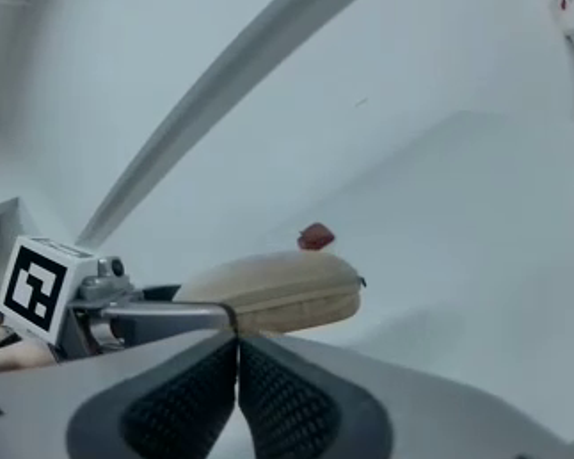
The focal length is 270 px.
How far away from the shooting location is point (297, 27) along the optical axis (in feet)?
2.948

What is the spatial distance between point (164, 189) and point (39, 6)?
1523 mm

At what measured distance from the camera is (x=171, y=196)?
1409 mm

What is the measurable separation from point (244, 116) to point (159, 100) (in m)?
0.398

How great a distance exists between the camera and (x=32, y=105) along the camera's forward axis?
4.078 ft

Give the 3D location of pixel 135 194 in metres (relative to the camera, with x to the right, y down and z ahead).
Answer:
(-0.927, -0.199, 1.477)

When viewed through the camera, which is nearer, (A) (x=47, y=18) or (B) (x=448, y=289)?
(B) (x=448, y=289)

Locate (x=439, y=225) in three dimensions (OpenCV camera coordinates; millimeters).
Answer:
(260, -3, 441)

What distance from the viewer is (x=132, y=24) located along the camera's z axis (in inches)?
34.46

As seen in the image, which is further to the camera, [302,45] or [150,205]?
[150,205]

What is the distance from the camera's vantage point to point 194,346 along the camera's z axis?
0.312 feet

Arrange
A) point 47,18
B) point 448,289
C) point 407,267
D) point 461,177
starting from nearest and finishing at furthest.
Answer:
point 448,289
point 407,267
point 461,177
point 47,18

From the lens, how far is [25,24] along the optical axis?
964mm

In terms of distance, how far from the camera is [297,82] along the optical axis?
100.0 cm

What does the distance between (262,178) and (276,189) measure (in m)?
0.082

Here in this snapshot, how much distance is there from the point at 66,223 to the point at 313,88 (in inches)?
77.28

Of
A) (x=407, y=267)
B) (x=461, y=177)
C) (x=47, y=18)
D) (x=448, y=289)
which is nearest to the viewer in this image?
(x=448, y=289)

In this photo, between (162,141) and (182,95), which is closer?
(182,95)

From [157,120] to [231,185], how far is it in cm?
47.7

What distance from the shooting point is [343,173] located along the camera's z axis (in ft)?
3.647

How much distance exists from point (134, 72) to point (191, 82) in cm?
33.8

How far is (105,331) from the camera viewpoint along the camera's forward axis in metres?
0.170

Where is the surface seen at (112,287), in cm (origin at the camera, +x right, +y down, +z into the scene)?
(-15.0, 5.5, 20.5)
